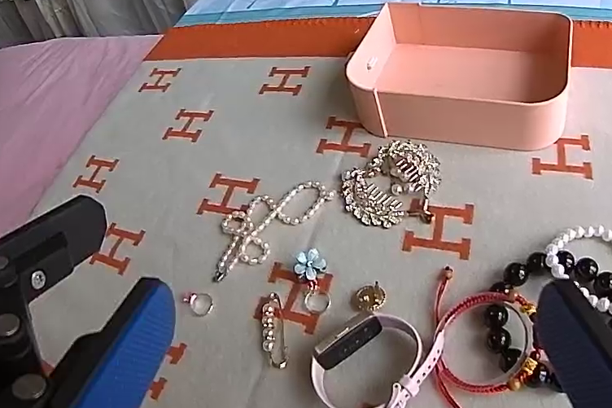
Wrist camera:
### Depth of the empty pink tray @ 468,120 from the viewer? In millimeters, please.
362 millimetres

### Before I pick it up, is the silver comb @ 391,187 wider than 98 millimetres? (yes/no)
no

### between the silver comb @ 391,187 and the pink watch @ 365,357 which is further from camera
the silver comb

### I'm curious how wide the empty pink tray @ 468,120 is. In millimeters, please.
190 millimetres

